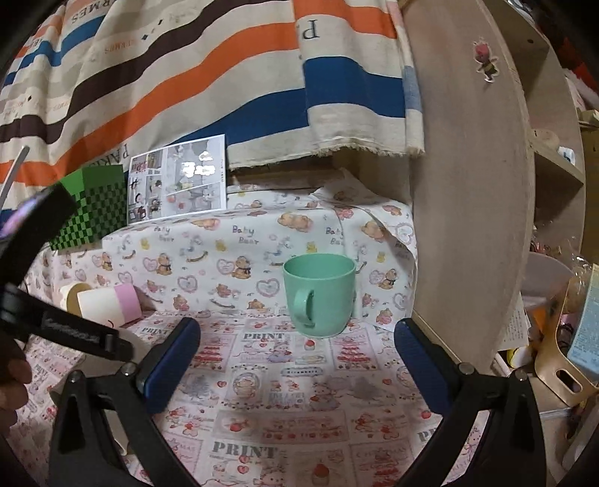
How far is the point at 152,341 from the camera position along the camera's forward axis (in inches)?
10.45

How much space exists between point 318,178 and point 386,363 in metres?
0.347

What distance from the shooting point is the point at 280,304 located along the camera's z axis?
360mm

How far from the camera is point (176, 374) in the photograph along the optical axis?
73 mm

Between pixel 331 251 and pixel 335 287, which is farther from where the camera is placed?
pixel 331 251

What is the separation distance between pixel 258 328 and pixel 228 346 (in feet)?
0.179

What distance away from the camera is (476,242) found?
189mm

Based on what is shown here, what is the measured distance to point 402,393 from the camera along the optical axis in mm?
181

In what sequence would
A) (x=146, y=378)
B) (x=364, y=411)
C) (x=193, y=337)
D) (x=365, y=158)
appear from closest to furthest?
(x=146, y=378) → (x=193, y=337) → (x=364, y=411) → (x=365, y=158)

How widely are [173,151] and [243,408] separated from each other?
1.513 ft

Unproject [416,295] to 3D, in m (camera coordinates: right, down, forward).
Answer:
(0.182, 0.065, 0.315)

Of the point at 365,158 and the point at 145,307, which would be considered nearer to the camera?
the point at 145,307

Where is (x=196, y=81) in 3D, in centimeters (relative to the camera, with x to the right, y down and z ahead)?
(-20.3, -34.0, 33.1)

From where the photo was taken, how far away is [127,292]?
29.3cm

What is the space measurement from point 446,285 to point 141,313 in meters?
0.458

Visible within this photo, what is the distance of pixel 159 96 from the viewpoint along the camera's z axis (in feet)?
1.077

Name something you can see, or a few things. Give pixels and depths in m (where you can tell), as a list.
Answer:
- green mug (318, 296): 0.248 m
- checkered green box (94, 209)

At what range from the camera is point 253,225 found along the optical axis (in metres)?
0.312
